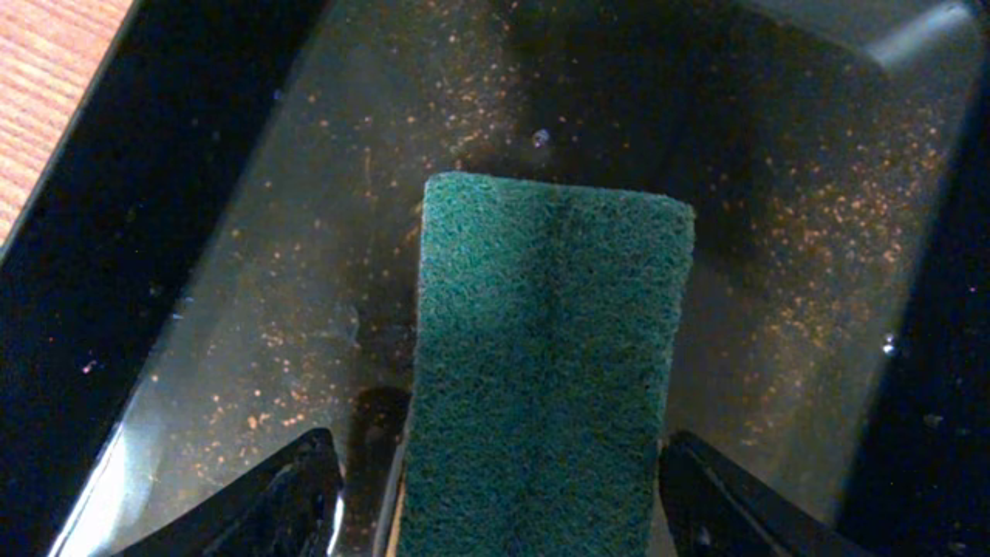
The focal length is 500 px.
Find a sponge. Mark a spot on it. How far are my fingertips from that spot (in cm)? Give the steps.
Where the fingertips would meet: at (493, 457), depth ≈ 9.5 cm
Sponge: at (545, 341), depth ≈ 9.5 cm
Forward = object depth - fingertip depth = 9.5 - 9.5 = 0.0 cm
Right of the fingertips ≈ 1.0 cm
Down from the fingertips ≈ -2.2 cm
Distance = sqrt(forward^2 + right^2 + down^2) = sqrt(0.0^2 + 1.0^2 + (-2.2)^2) = 2.4 cm
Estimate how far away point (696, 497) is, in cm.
8.0
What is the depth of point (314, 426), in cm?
12.1
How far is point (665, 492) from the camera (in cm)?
9.5
